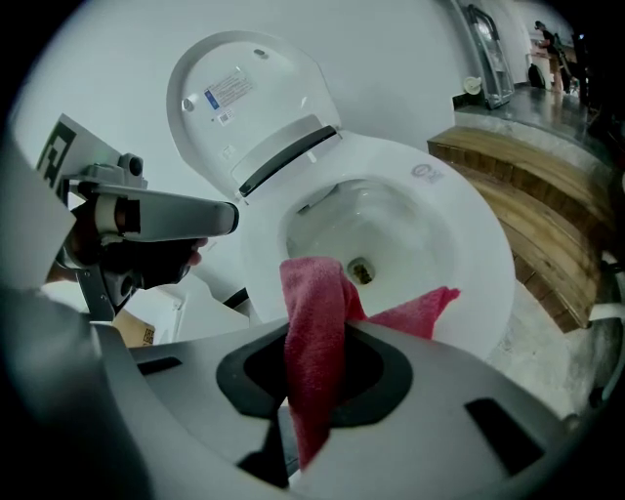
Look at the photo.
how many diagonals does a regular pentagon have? five diagonals
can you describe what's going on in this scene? a gripper is holding a reddish-pink cloth over a white toilet with its lid up. there are curved wooden steps off to the right, and a plain pale wall behind the toilet.
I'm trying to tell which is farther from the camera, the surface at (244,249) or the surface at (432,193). the surface at (244,249)
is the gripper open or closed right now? closed on a cloth
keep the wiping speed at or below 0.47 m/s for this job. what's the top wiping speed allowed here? the top wiping speed is 0.47 m/s.
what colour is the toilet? the toilet is white.
